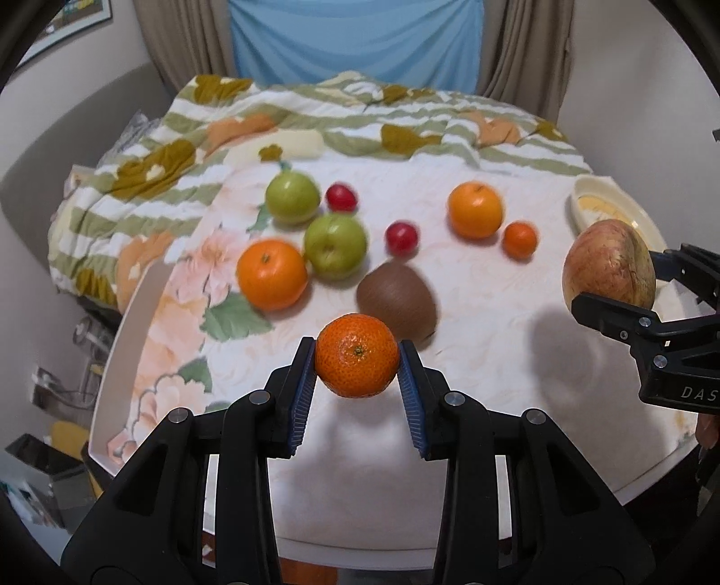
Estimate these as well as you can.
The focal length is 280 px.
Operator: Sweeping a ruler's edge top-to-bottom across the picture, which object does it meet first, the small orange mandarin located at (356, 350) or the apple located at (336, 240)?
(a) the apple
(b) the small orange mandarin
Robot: a
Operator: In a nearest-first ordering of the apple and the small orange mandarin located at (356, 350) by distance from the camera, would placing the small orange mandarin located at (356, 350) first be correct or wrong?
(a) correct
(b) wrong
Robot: a
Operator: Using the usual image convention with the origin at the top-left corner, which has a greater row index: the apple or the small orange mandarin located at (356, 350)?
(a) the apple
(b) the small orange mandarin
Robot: b
